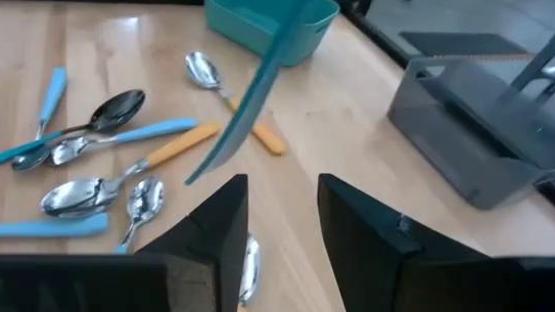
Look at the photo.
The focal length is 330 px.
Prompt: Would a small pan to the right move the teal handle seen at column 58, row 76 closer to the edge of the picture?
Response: yes

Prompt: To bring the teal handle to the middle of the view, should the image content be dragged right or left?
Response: right

